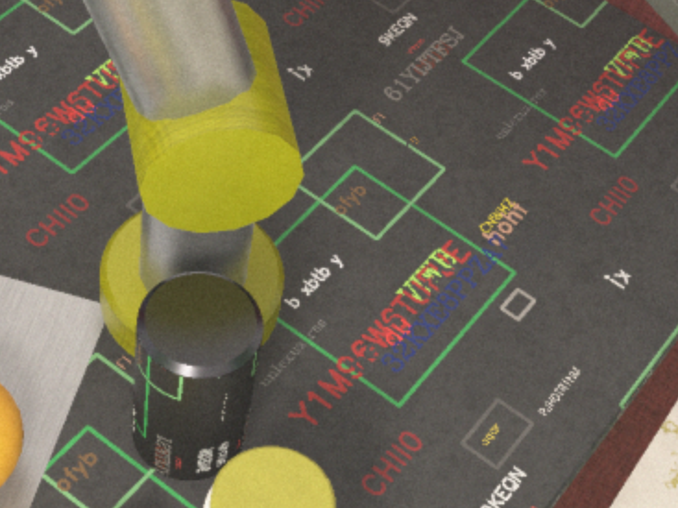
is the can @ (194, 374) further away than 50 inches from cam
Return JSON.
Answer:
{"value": false}
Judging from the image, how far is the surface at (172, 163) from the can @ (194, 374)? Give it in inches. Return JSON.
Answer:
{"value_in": 4.2}
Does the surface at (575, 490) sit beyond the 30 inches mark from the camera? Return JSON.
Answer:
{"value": true}
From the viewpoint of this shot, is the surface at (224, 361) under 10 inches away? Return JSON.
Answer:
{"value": false}
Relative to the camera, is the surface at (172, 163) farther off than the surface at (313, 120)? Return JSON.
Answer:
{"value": false}
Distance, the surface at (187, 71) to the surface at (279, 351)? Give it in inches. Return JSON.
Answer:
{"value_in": 10.1}
